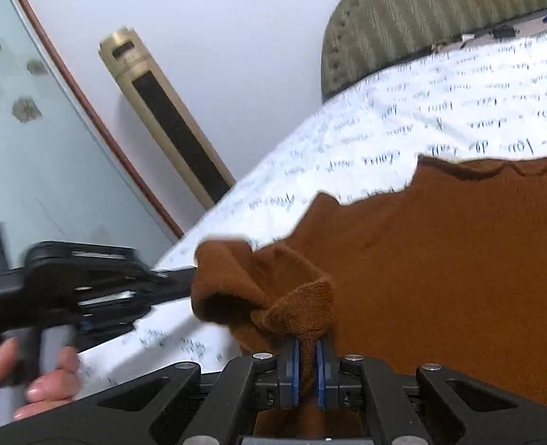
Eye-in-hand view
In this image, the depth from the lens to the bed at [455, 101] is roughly 0.418 m.
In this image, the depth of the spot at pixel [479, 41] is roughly 0.857 m.
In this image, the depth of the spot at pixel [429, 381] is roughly 0.074 m.
